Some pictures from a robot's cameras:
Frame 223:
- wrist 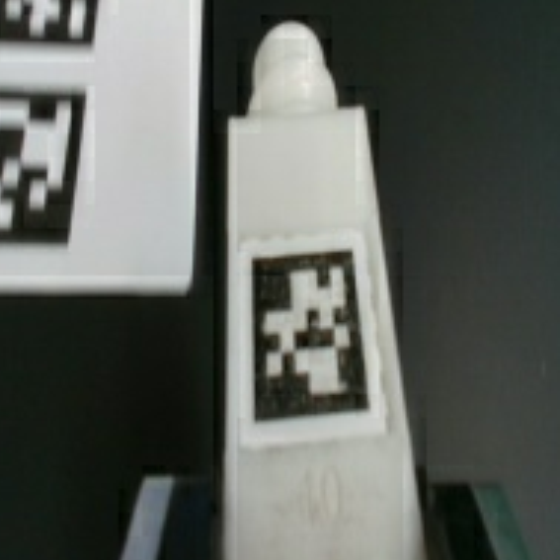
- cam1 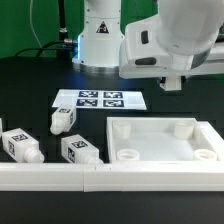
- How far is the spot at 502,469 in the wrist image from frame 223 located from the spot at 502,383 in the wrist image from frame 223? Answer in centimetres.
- 2.1 centimetres
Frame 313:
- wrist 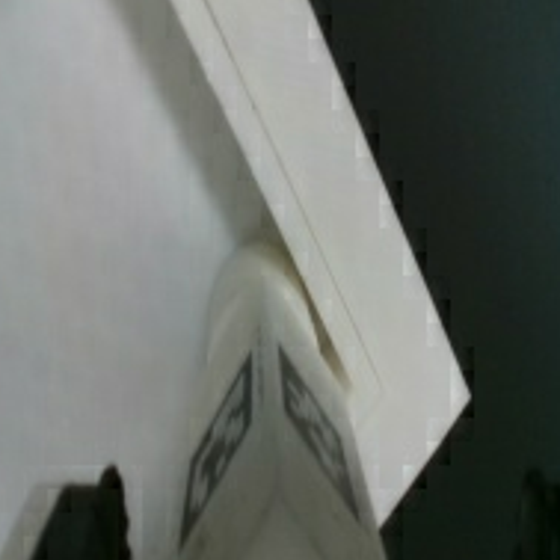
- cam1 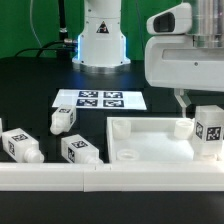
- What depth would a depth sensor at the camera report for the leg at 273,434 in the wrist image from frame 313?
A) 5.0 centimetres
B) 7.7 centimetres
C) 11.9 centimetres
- B
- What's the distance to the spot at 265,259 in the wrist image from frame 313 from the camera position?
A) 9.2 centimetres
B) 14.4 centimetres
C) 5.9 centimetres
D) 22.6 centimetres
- B
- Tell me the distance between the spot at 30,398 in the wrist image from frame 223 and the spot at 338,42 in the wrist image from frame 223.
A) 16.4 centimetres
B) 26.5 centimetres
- A
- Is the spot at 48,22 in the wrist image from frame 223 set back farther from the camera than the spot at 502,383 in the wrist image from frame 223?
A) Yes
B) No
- A
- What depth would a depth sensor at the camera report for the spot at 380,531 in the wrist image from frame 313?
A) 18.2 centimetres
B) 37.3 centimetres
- A
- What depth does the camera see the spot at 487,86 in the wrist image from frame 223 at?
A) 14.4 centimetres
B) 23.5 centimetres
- B
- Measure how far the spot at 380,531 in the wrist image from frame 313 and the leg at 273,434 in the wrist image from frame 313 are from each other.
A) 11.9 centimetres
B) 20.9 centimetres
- A
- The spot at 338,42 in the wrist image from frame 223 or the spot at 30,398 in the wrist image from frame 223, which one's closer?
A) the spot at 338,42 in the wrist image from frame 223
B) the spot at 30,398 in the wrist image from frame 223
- B
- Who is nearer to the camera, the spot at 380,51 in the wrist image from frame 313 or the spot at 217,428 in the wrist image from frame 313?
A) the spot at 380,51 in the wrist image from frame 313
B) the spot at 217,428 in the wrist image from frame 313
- B
